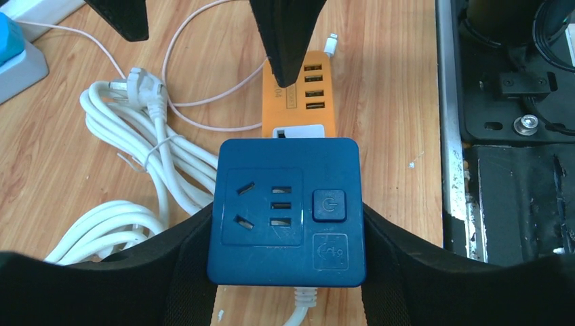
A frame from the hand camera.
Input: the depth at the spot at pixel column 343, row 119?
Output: 22.6 centimeters
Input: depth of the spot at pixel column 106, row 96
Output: 23.7 centimeters
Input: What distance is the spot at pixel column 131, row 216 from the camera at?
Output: 18.3 centimeters
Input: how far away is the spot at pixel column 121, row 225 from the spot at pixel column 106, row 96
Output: 11.8 centimeters
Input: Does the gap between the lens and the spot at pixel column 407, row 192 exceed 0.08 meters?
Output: yes
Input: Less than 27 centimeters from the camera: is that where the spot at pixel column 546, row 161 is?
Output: yes
